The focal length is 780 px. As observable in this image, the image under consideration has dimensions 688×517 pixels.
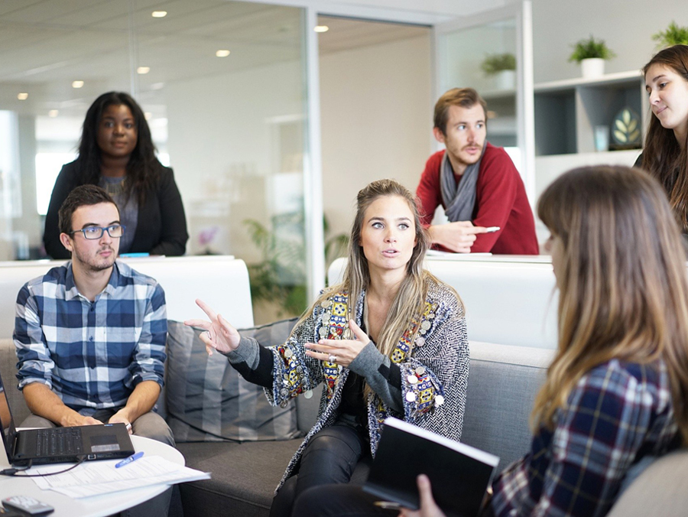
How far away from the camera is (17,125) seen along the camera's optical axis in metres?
4.05

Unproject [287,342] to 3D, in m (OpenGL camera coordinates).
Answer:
(-0.16, -0.23, -2.19)

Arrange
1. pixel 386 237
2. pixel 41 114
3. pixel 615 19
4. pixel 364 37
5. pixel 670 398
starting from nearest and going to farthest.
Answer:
pixel 670 398
pixel 386 237
pixel 41 114
pixel 615 19
pixel 364 37

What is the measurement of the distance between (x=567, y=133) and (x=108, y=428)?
14.1ft

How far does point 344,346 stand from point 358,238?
504 millimetres

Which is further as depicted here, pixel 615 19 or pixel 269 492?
pixel 615 19

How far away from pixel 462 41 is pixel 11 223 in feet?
9.86

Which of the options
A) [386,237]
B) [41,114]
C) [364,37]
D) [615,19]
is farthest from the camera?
[364,37]

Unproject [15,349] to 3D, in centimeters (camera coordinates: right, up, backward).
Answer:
(-109, -30, -259)

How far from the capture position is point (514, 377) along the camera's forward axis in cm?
212

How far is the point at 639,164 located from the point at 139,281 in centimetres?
164

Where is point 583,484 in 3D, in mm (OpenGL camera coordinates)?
(345, -325, -1122)

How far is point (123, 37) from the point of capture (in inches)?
168

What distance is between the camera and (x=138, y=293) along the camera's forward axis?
2.52 metres

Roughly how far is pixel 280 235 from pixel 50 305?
2.40m

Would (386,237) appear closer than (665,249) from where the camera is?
No

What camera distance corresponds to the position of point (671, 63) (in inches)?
92.5

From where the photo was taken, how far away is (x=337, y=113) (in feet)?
24.1

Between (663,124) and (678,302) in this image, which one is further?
(663,124)

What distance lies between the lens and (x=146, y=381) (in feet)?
7.97

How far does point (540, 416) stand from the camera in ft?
4.01

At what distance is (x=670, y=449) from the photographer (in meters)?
1.16

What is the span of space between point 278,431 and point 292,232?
2277 mm
